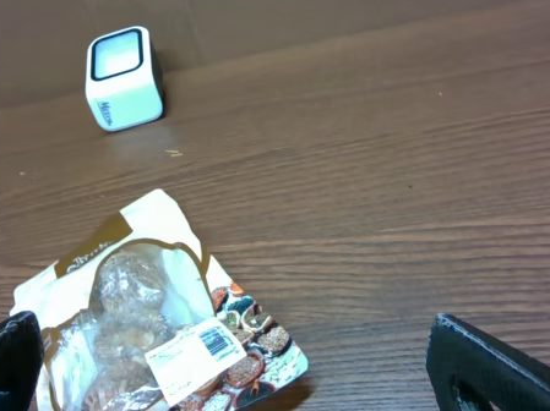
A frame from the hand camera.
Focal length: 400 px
Query: Does the packet lie to the right of the gripper in the frame? Yes or no?
Result: No.
Query: so is the printed barcode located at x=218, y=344 more than 300 millimetres from the fingertips in a straight line or what? Yes or no?
Result: No.
Query: Does a forward move of 50 millimetres take the gripper's fingertips past the packet? Yes or no?
Result: No.
